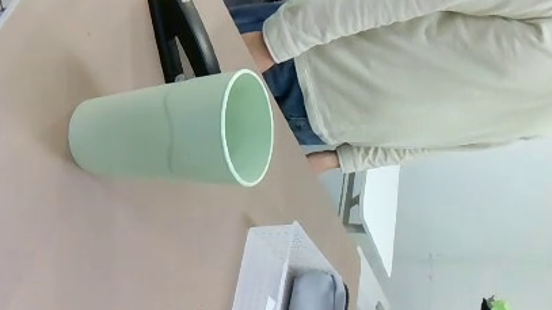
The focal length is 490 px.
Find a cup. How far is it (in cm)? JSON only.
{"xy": [174, 130], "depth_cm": 33.4}
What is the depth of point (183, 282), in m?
0.551
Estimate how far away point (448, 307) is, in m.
3.952
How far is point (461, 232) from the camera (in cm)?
394.3
